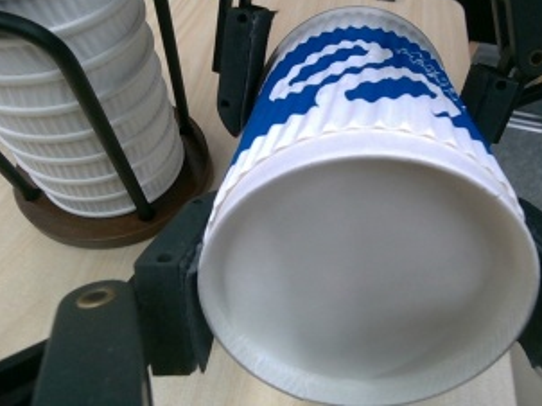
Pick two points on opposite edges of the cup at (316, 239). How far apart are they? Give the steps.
Actual span ~ 5.8 cm
Edges: (202, 303), (487, 144)
Apparent span = sqrt((487 - 202)**2 + (303 - 144)**2) = 326 px
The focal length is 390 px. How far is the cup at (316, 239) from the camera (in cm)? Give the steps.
Depth = focal length * actual span / apparent span = 390 * 5.8 / 326 = 6.9 cm
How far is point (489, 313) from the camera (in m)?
0.072
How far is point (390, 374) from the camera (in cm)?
8.1
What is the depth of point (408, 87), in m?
0.071
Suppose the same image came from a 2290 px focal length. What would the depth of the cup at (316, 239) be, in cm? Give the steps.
Depth = focal length * actual span / apparent span = 2290 * 5.8 / 326 = 40.7 cm
